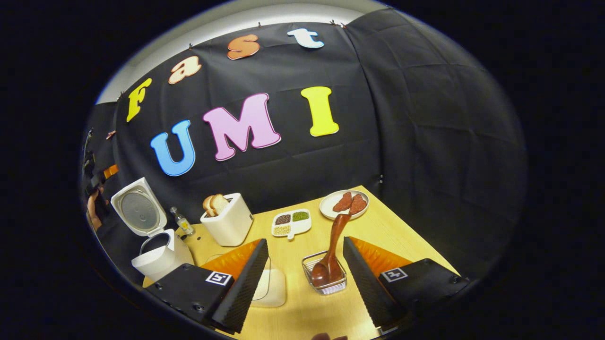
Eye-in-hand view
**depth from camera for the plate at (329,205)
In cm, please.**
61.2

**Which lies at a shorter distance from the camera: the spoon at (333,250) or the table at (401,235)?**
spoon

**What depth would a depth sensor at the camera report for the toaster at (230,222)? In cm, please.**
47.3

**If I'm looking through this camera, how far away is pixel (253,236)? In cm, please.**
52.9

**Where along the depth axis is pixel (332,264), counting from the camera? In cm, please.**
24.7

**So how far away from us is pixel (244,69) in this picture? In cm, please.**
56.7

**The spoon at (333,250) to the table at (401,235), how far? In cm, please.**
24.2

